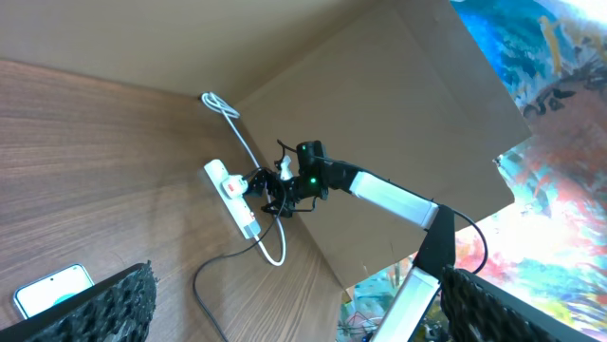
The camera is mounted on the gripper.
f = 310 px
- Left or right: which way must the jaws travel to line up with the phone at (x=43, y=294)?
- left
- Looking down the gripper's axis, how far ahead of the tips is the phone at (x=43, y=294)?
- 14.9 cm
